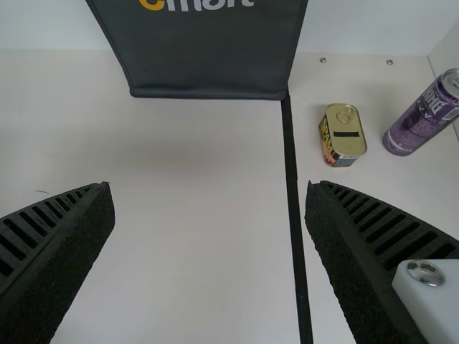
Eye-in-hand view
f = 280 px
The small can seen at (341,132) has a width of 6.6cm.
